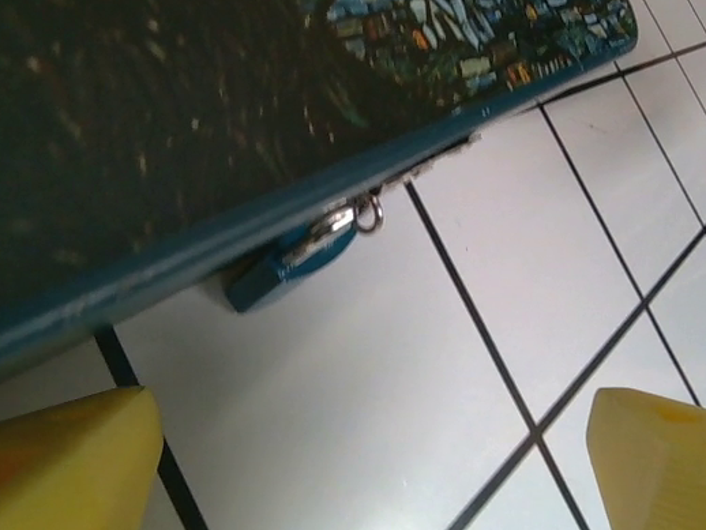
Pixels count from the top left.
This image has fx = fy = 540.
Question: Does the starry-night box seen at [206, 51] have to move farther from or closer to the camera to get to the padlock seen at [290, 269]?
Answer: Farther.

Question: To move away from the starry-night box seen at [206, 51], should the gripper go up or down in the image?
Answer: Down.

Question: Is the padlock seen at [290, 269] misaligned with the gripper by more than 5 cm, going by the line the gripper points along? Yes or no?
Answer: No.

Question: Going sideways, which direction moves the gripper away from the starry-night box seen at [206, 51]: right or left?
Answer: Right.

